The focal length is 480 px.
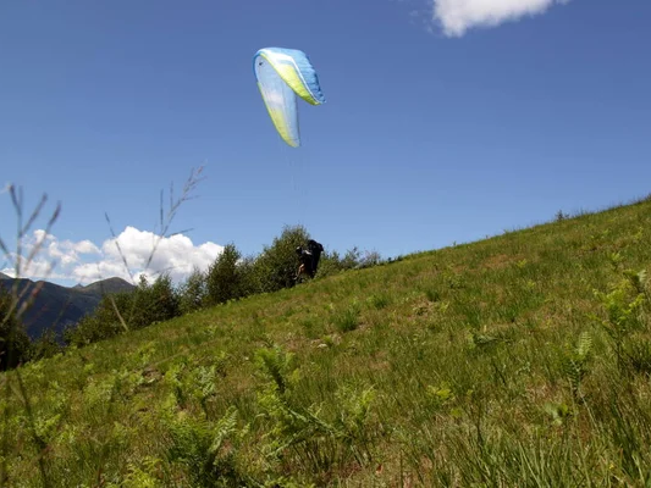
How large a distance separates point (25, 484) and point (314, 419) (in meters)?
2.52

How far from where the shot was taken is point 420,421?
128 inches

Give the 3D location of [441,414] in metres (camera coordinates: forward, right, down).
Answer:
(3.25, 0.80, 1.17)

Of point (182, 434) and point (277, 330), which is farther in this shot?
point (277, 330)

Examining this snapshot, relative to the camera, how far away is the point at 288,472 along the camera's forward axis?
3.06 m

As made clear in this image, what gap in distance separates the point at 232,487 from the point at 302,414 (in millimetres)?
637

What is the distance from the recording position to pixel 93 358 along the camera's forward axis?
1290cm

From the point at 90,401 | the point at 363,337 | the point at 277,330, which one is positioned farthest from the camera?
the point at 277,330

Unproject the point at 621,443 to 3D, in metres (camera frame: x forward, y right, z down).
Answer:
(2.01, 1.27, 0.86)

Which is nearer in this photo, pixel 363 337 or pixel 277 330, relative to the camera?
pixel 363 337

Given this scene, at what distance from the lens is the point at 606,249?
34.7 ft

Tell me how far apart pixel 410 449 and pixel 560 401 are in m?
0.93

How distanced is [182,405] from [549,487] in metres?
4.98

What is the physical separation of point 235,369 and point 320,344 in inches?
63.3

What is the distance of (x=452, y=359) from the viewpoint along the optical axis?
4.72 metres

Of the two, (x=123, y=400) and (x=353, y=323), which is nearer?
(x=123, y=400)

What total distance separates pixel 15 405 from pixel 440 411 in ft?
22.7

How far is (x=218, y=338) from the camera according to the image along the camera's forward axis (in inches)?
473

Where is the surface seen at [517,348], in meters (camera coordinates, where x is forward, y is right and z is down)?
(4.45, 1.81, 0.98)

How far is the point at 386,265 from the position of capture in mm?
21185

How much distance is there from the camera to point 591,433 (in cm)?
215

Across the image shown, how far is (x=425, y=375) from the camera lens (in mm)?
4424

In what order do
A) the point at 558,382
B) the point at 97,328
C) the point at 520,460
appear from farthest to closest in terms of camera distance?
the point at 97,328, the point at 558,382, the point at 520,460
